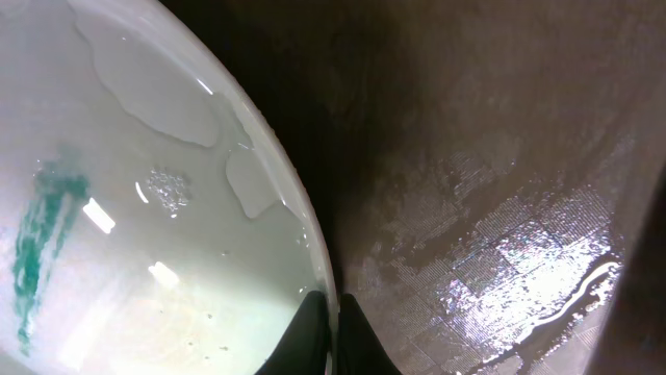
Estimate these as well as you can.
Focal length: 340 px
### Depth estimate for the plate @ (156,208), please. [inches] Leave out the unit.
4.0

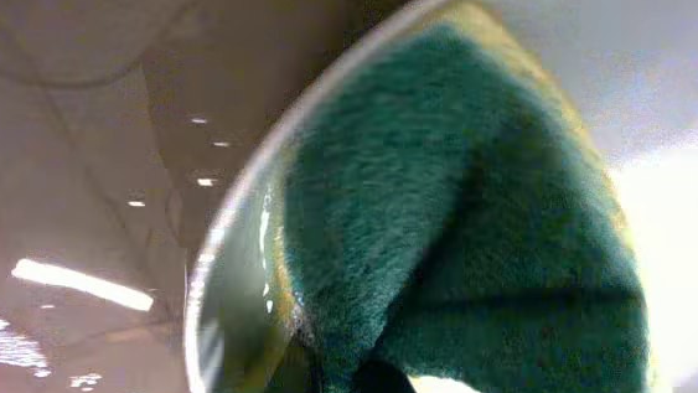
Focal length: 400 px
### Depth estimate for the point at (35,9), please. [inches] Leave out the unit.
2.6

